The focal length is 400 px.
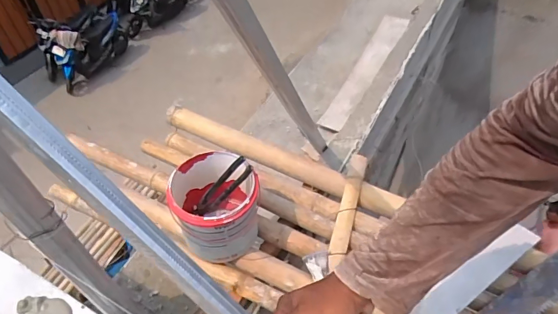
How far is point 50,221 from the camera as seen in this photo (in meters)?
0.369

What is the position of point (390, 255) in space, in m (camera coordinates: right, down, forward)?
(0.115, 0.101, 0.414)

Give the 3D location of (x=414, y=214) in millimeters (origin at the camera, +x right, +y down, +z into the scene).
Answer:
(141, 59, 416)

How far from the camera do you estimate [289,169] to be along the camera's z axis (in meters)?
1.101

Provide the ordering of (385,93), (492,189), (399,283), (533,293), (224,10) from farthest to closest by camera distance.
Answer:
(385,93) → (533,293) → (224,10) → (399,283) → (492,189)

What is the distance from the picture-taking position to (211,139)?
1.172 m

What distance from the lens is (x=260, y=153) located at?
111.9 centimetres

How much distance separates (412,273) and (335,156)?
856 mm

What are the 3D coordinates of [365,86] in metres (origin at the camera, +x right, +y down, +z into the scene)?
(0.474, -0.389, 2.211)

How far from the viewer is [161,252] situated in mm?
289

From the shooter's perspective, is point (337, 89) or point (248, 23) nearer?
point (248, 23)

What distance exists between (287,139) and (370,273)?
1646 mm

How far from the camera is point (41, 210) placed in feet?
1.173

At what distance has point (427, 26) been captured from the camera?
1685mm

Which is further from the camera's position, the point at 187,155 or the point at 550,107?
the point at 187,155

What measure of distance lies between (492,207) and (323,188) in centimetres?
71.3

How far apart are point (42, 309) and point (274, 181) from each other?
62.3 centimetres

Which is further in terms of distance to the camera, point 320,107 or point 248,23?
point 320,107

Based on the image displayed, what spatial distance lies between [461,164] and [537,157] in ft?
0.207

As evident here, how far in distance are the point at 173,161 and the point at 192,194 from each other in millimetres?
189

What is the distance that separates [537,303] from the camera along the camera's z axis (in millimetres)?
843

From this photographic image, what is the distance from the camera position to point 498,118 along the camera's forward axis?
1.254ft

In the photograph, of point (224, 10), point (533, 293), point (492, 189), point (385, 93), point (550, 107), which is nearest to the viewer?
point (550, 107)
